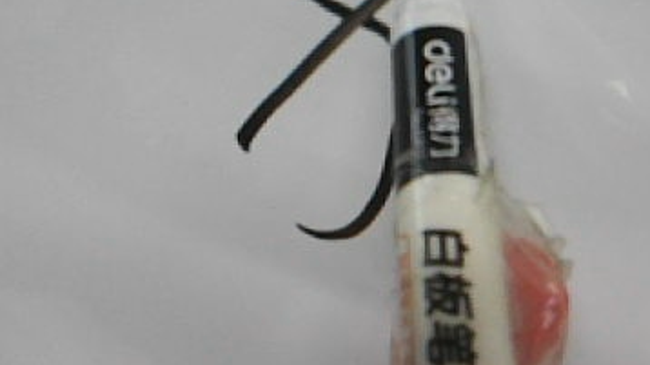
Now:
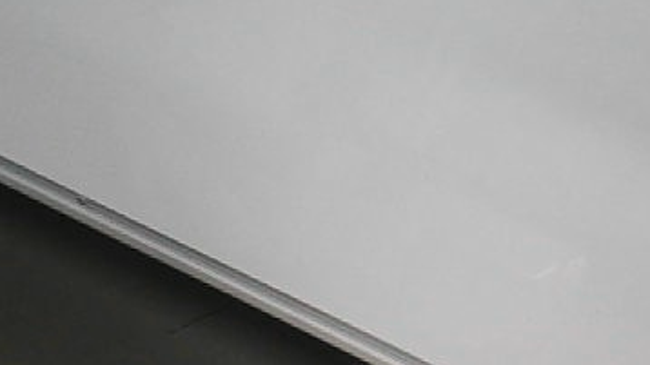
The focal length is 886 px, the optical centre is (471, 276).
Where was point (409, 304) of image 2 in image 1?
out of view
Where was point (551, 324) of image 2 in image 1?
out of view
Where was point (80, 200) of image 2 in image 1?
out of view
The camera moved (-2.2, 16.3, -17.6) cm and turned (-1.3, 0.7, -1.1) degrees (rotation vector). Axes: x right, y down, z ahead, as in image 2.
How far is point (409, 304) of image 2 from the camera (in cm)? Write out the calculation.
In image 1: out of view, so can't triangulate
Estimated depth ≈ 48.7 cm
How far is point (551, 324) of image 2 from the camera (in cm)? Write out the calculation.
In image 1: out of view, so can't triangulate
Estimated depth ≈ 46.1 cm
